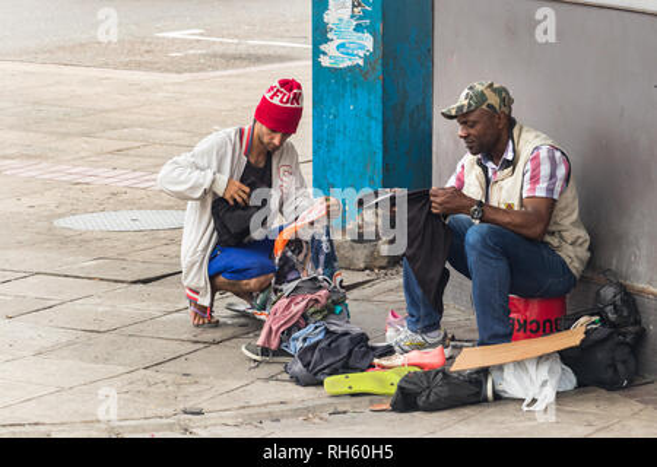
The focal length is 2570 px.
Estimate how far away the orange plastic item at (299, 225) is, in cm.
1271.1
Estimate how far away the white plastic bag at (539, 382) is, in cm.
1093.7
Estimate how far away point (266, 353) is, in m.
12.273
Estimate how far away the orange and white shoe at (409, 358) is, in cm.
1181.2
